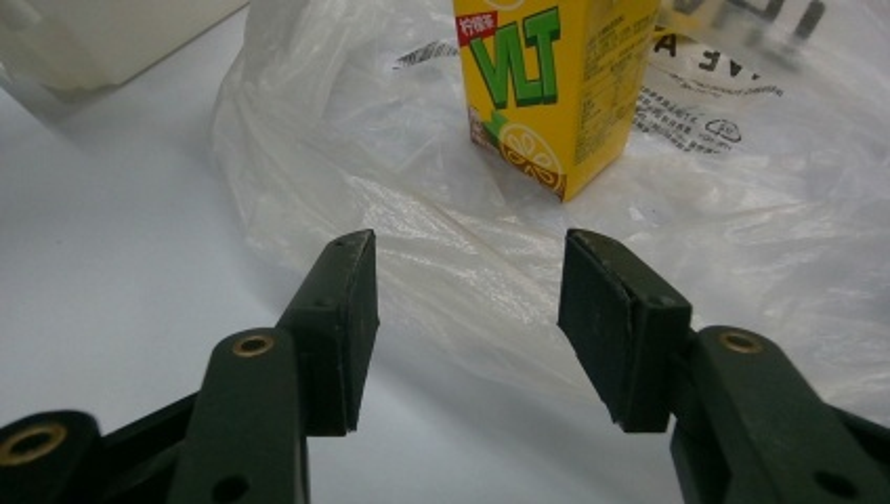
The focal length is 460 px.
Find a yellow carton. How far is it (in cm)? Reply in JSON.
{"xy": [551, 51], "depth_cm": 15.3}
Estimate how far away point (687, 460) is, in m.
0.067
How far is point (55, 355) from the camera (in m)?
0.199
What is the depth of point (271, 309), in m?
0.195
